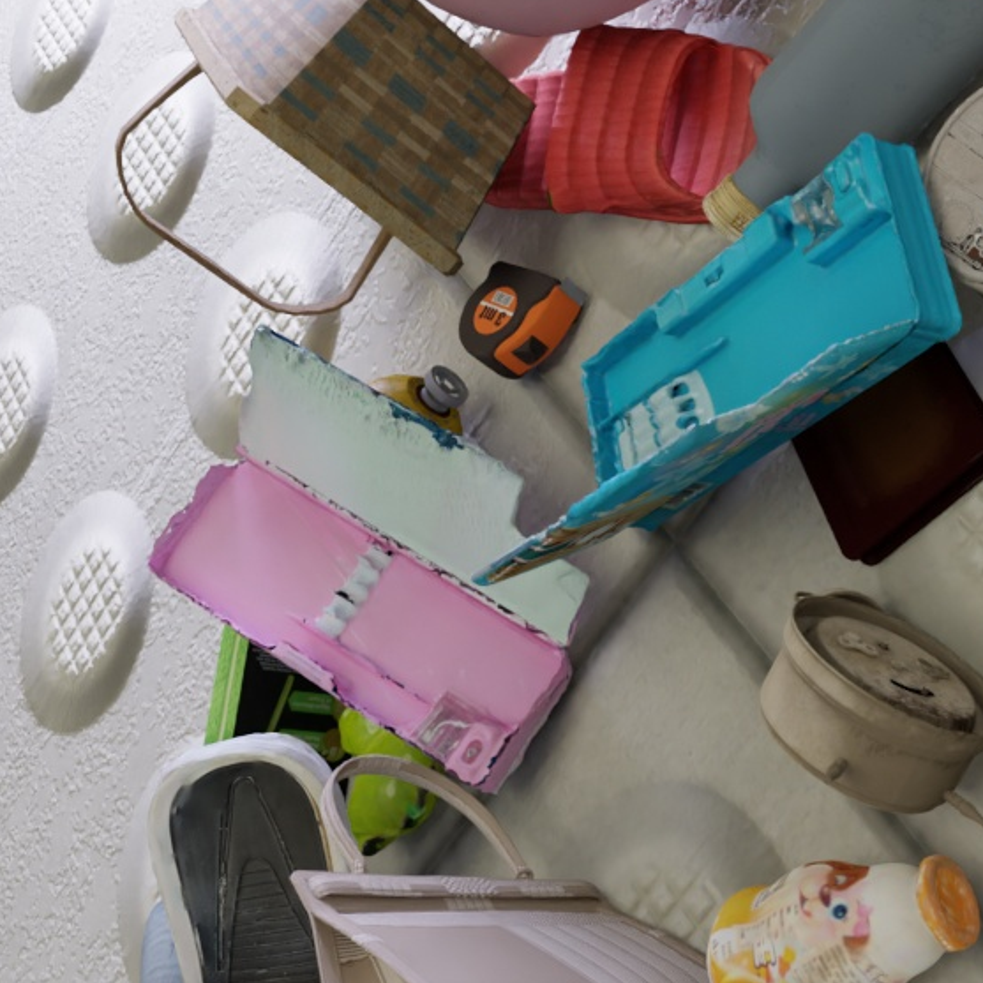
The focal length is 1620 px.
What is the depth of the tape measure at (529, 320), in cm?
87.3
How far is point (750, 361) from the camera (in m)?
0.66
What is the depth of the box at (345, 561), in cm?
82.5
